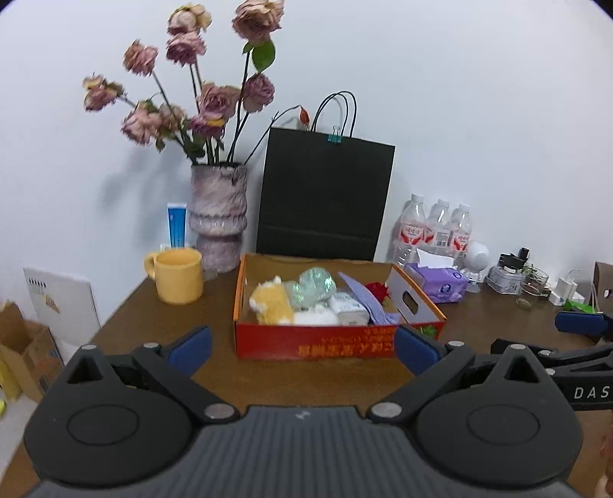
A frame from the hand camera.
Is the separation between the point at (232, 184) and the camera under 0.23 m? (yes/no) no
What distance is there between the point at (232, 184) and the point at (104, 268)? Reply in plain English. About 0.554 m apart.
What depth would a depth sensor at the camera report for the point at (408, 23)? Reply in plain English. Estimated at 0.503 m.
I want the one farther from the camera, the point at (348, 168) or the point at (104, 268). Reply in plain English. The point at (104, 268) is the more distant one.
Give me the range from the camera to the point at (482, 130). Reply in plain English. 0.607 m or so.
What's the z-distance of the point at (350, 70) from the camera? Reply in plain English. It's 0.563 m away.
From where this photo was taken, how far away is the point at (258, 269)? Reply in plain English. 0.574 m, roughly.
